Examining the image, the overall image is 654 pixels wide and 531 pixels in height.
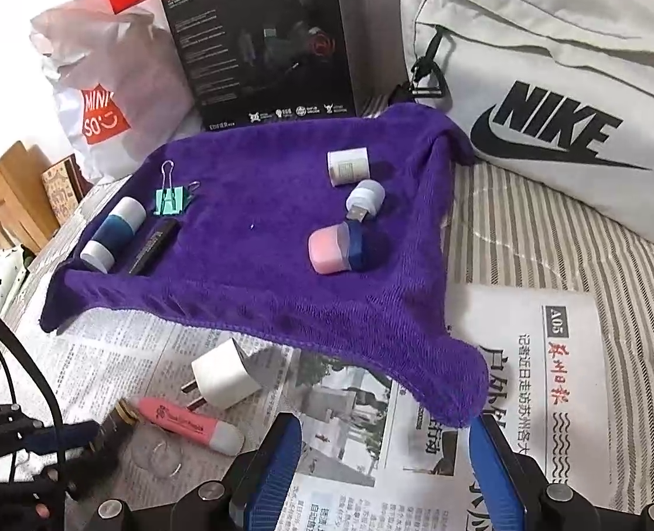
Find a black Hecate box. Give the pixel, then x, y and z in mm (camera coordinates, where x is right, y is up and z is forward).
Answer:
(261, 36), at (-82, 257, 341)

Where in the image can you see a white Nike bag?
(613,106)

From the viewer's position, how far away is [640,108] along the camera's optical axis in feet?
0.501

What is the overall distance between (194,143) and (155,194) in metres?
0.072

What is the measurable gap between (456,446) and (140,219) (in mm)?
339

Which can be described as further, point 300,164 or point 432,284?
point 300,164

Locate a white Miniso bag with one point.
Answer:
[97,101]

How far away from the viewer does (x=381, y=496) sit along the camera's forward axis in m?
0.137

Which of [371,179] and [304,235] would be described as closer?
[304,235]

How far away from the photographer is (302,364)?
7.72 inches

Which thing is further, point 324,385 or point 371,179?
point 371,179

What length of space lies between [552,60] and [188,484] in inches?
13.98

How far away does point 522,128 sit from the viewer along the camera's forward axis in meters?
0.229

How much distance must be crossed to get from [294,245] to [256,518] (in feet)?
0.668

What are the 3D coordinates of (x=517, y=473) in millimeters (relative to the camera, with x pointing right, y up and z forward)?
(46, -50, 68)

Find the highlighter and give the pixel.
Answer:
(191,426)

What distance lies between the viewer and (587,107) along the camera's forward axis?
0.180m

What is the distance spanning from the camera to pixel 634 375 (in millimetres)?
138

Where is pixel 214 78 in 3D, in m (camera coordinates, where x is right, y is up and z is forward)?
(-0.146, 0.236, 0.393)

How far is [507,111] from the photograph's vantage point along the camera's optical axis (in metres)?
0.229

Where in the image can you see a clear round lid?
(162, 458)

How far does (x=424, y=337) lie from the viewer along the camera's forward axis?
5.92 inches
